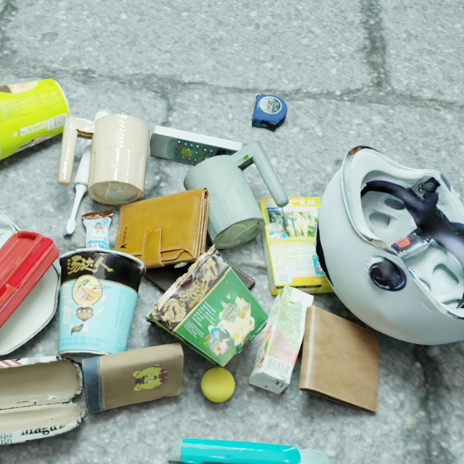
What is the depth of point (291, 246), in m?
0.793
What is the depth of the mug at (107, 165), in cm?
82.6
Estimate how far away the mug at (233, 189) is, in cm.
80.2
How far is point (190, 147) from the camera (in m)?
0.862
